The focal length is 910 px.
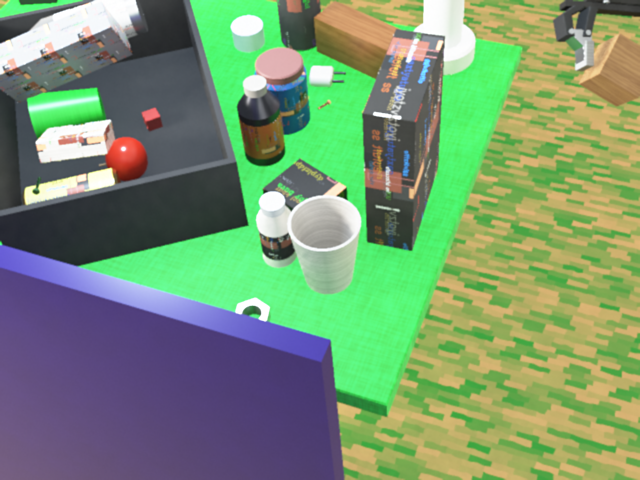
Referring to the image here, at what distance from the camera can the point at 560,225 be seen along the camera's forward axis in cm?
206.5

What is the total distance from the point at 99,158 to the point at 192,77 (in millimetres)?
204

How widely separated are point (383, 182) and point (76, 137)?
1.330ft

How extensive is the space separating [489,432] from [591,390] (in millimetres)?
226

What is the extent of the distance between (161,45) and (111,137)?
0.260 m

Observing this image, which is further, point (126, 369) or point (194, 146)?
point (194, 146)

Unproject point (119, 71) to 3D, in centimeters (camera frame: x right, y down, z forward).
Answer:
(-31.2, -26.2, 141.7)

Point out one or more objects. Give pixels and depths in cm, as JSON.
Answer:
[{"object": "jar", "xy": [287, 86], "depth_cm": 123.5}, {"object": "box", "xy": [402, 137], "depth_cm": 100.8}]

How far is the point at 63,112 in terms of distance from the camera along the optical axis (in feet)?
4.172

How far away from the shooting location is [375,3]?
2636 mm

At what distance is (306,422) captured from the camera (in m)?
0.726

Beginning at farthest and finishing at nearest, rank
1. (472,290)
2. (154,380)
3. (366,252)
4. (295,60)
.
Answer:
(472,290) → (295,60) → (366,252) → (154,380)

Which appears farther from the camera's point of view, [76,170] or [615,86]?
[76,170]

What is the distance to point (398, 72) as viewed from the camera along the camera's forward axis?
40.83 inches

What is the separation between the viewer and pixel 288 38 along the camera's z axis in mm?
1407

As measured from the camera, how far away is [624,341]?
1.859m

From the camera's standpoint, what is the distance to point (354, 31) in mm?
1345

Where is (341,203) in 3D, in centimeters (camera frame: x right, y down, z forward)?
(2.6, -4.3, 108.7)
